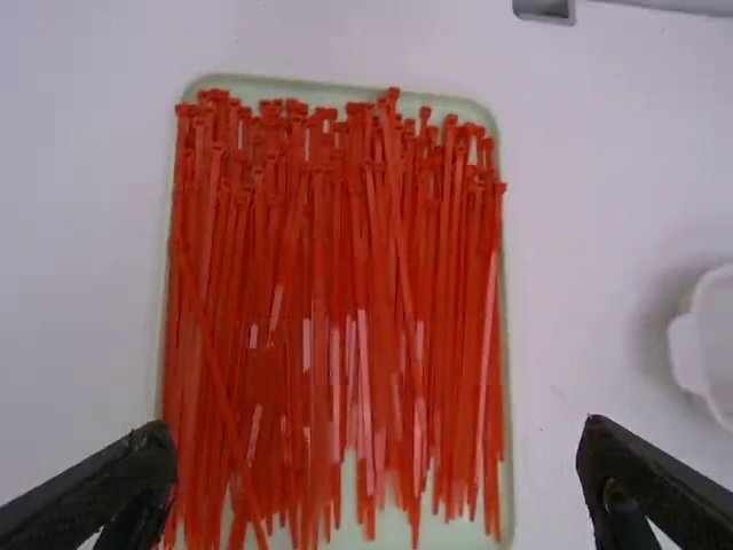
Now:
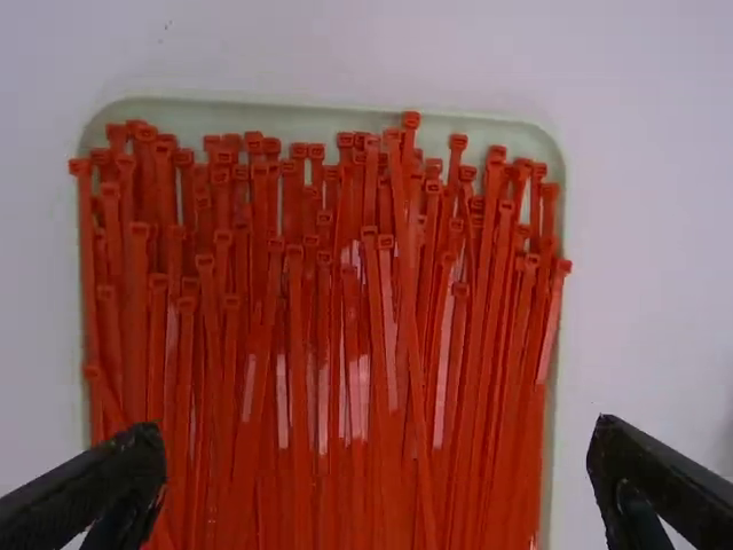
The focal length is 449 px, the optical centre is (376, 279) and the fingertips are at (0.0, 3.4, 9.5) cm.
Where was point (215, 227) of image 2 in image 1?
[266, 151]
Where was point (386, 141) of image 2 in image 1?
[378, 106]
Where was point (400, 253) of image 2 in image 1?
[388, 177]
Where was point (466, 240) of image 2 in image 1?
[434, 171]
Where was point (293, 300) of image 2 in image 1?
[316, 202]
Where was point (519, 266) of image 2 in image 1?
[471, 188]
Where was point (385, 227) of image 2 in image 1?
[378, 160]
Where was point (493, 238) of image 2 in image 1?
[451, 171]
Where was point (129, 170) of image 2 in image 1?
[211, 115]
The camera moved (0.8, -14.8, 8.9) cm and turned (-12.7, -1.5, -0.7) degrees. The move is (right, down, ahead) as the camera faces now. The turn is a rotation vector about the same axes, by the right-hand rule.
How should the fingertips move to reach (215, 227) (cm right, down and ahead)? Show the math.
Same point in image 1: (266, 151)
Lens distortion: small
Without the rotation = (266, 151) rotated by (12.7, 1.5, 0.7) degrees = (271, 34)
Parallax in y = 34 − 227 = -193 px
Pixels from centre = 34 − 279 = -245 px
Depth = (focal length × move down − pixels from centre × move ahead) ÷ parallax = (449 × (-14.8) − (-245) × 8.9) ÷ (-193) = (-6645.2 − (-2180.5)) ÷ (-193) = -4464.7 ÷ (-193) = 23.1 cm
Right of the camera = (x − centre x) × depth ÷ focal length = (215 − 376) × 23.1 ÷ 449 = -8.3 cm
Down from the camera = (y − centre y) × depth ÷ focal length = (227 − 279) × 23.1 ÷ 449 = -2.7 cm
Offset = (right, down, depth) − fingertips = (-8.3, -2.7, 23.1) − (0.0, 3.4, 9.5) = (-8.3, -6.1, 13.6) cm
Would the fingertips close on that exact spot? no
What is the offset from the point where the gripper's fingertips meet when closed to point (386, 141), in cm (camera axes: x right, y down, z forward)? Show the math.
Same point in image 1: (378, 106)
Lens distortion: small
Without the rotation = (378, 106) rotated by (12.7, 1.5, 0.7) degrees = (394, -21)
Parallax in y = -21 − 141 = -162 px
Pixels from centre = -21 − 279 = -300 px
Depth = (focal length × move down − pixels from centre × move ahead) ÷ parallax = (449 × (-14.8) − (-300) × 8.9) ÷ (-162) = (-6645.2 − (-2670)) ÷ (-162) = -3975.2 ÷ (-162) = 24.5 cm
Right of the camera = (x − centre x) × depth ÷ focal length = (386 − 376) × 24.5 ÷ 449 = 0.5 cm
Down from the camera = (y − centre y) × depth ÷ focal length = (141 − 279) × 24.5 ÷ 449 = -7.5 cm
Offset = (right, down, depth) − fingertips = (0.5, -7.5, 24.5) − (0.0, 3.4, 9.5) = (0.5, -10.9, 15.0) cm
Would the fingertips close on that exact spot? no
